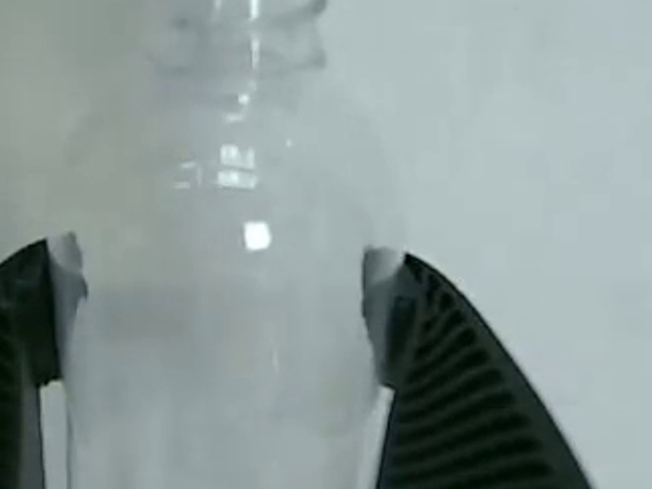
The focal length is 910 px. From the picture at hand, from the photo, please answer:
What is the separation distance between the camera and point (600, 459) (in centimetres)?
20.5

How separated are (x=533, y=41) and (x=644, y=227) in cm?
4.3

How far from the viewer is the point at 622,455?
0.204m

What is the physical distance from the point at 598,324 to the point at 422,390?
8.7cm

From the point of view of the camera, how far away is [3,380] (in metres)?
0.105

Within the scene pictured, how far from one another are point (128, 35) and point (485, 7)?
6.1 cm

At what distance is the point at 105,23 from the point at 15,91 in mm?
22

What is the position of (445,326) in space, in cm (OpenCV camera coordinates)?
(1.5, 1.0, 12.1)

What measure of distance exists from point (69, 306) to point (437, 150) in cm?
7.1

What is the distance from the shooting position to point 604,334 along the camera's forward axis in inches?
7.37

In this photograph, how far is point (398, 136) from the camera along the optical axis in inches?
6.49

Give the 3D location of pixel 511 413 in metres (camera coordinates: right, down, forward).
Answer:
(0.020, 0.018, 0.104)

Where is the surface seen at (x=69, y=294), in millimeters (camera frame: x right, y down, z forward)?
(-39, 8, 135)

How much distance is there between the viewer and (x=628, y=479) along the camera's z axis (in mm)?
208

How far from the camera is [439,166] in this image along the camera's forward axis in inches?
6.62

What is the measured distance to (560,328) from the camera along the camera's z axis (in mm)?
186

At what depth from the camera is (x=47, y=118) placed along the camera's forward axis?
0.161 m
